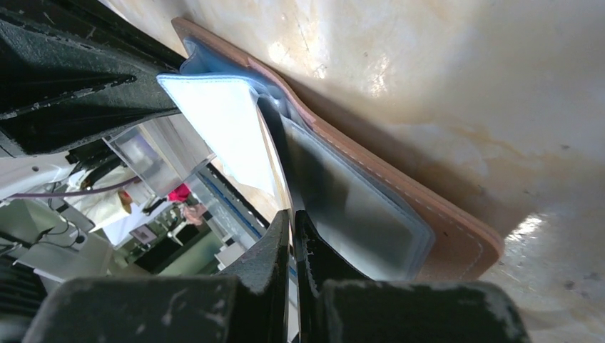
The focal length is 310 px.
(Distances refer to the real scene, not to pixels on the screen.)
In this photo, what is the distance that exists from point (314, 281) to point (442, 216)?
36 mm

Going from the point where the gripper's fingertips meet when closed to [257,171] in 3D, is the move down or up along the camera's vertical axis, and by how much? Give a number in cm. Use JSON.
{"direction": "up", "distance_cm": 2.1}

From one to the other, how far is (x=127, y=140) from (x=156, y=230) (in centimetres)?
388.2

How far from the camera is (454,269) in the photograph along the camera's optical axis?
0.274 feet

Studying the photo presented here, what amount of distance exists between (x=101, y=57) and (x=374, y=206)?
11.4cm

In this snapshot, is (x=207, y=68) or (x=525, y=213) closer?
(x=525, y=213)

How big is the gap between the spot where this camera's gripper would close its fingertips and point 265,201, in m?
0.122

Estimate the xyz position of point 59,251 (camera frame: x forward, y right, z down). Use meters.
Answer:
(0.821, -0.656, 0.211)

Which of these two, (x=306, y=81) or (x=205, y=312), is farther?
(x=306, y=81)

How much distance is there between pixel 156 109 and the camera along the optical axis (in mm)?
146

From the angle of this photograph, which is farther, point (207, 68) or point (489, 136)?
point (207, 68)

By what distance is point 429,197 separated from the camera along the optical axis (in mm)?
79

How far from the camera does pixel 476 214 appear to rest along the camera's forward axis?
0.253 feet

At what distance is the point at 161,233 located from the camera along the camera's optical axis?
3681 mm

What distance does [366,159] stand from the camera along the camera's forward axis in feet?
0.292

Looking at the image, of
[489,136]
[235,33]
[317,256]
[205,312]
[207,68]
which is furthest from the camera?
[207,68]

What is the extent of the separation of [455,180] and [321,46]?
0.048 meters

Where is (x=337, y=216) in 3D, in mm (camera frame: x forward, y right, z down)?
(118, 13, 16)

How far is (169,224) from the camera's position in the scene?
3.581m

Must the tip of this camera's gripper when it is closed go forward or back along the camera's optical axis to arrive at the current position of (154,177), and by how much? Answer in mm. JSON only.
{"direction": "forward", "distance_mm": 84}

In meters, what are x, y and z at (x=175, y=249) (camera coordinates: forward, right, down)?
(4.113, -1.708, 1.008)

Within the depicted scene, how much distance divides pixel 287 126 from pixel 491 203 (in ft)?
0.227

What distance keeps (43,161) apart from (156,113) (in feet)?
1.248

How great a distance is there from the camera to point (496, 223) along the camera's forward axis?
2.92 inches

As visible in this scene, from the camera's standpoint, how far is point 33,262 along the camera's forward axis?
0.726 m

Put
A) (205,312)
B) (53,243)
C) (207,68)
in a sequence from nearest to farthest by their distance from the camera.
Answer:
(205,312) → (207,68) → (53,243)

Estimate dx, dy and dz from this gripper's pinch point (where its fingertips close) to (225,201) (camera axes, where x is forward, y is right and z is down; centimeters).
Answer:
(29.7, -10.8, 2.0)
